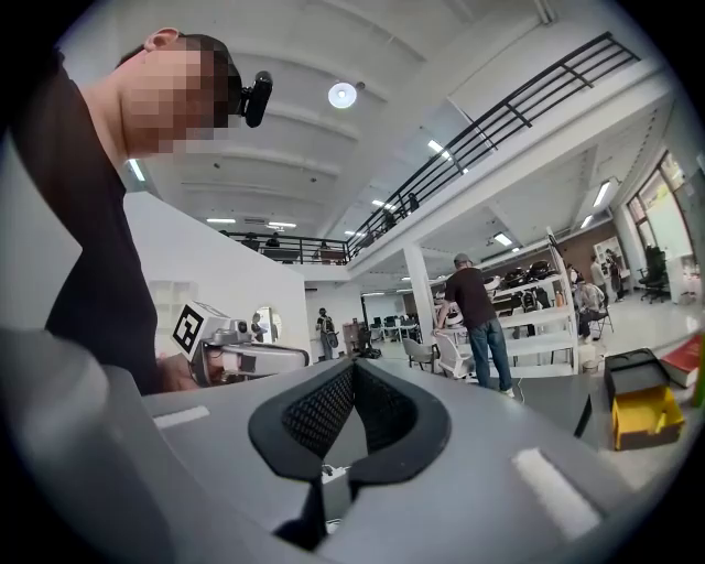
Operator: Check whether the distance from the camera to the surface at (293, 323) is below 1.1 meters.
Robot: no
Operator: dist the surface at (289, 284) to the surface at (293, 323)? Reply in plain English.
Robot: The distance from the surface at (289, 284) to the surface at (293, 323) is 0.67 meters.
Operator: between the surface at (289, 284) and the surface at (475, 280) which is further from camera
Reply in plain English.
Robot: Comparing the surface at (475, 280) and the surface at (289, 284), the more distant object is the surface at (289, 284).
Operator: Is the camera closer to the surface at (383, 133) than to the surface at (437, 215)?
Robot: no
